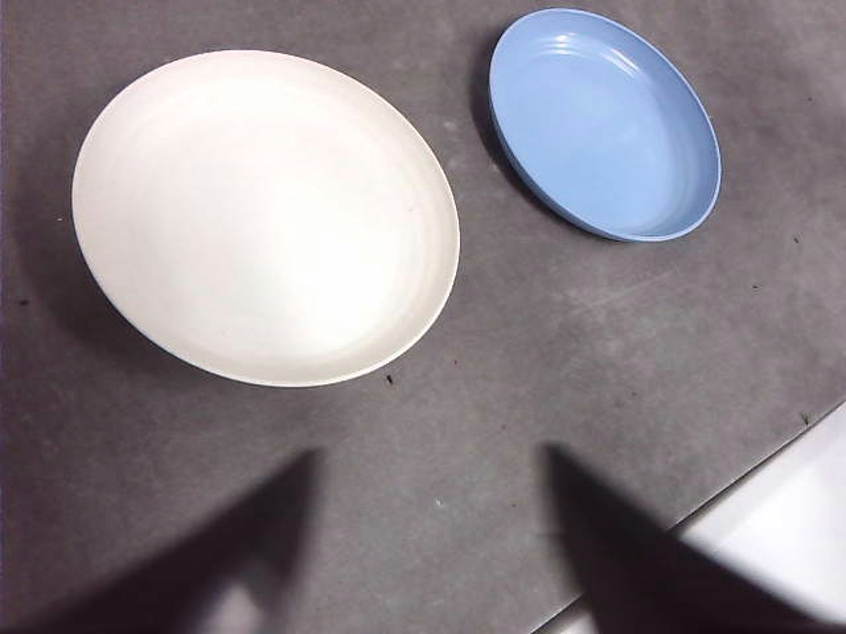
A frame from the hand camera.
[request] If the white plate seen at <263, 218> were nudged toward the picture's centre line, which way would it travel, left or right?
(A) right (B) left
[reply] A
[request] To drag the white plate seen at <263, 218> toward the centre of the photo, which way should it be pulled, right or left?
(A) left (B) right
[reply] B
